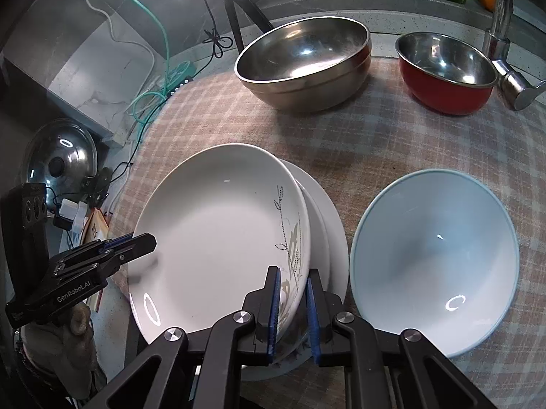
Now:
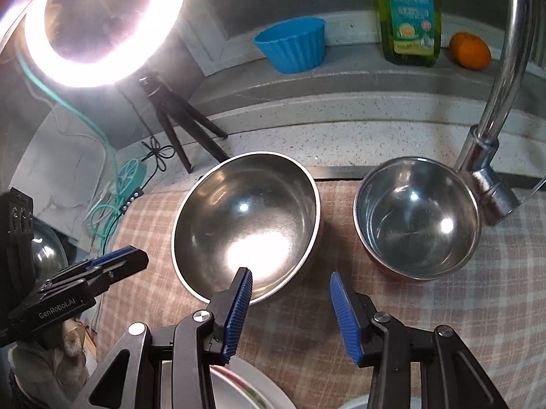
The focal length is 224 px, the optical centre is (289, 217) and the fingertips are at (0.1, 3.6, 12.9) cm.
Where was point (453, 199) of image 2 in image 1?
[473, 67]
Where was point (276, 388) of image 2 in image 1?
[321, 192]
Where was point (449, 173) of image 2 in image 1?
[470, 48]
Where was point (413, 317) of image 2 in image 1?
[452, 148]
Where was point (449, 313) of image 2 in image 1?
[486, 156]
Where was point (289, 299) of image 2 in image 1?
[336, 120]
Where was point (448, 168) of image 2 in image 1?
[470, 45]
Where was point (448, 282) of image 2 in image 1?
[481, 131]
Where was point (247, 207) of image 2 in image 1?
[308, 51]
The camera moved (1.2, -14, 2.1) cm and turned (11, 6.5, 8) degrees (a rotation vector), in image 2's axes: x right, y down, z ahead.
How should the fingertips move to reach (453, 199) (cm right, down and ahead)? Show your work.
Match in image 1: (473, 67)
Lens distortion: too large to triangulate
Estimated depth ~ 15.5 cm
Right of the camera ~ 14.2 cm
Down from the camera ~ -1.6 cm
From the fingertips = (right, down, depth) - fingertips = (14.2, -1.6, 15.5) - (0.1, 3.6, 12.9) = (14.1, -5.2, 2.6) cm
If I closed now, would that point be between the fingertips? no
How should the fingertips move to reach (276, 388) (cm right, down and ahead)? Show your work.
Match in image 1: (321, 192)
Lens distortion: too large to triangulate
Estimated depth ~ 15.1 cm
Right of the camera ~ -1.2 cm
Down from the camera ~ 14.7 cm
From the fingertips = (right, down, depth) - fingertips = (-1.2, 14.7, 15.1) - (0.1, 3.6, 12.9) = (-1.3, 11.1, 2.2) cm
If I closed now, would that point be between the fingertips? no
